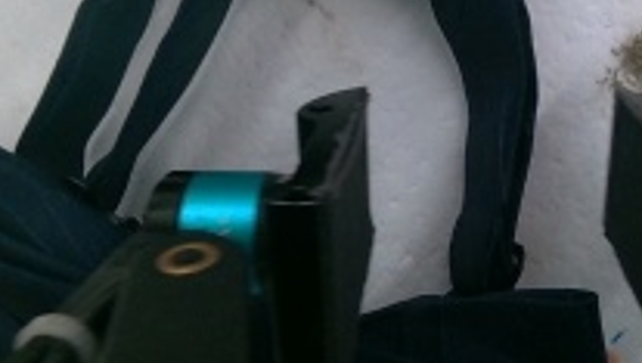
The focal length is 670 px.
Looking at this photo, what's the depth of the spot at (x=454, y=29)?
Approximately 11.3cm.
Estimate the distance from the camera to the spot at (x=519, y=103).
Approximately 10.9cm.
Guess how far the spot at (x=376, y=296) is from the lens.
Approximately 12.5cm.
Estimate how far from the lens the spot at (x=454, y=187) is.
Approximately 12.1cm.
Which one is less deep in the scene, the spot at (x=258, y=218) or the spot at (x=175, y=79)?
The spot at (x=258, y=218).
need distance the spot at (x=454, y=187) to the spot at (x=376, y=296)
Approximately 2.4cm.
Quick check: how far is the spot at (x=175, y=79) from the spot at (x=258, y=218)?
Approximately 6.5cm.
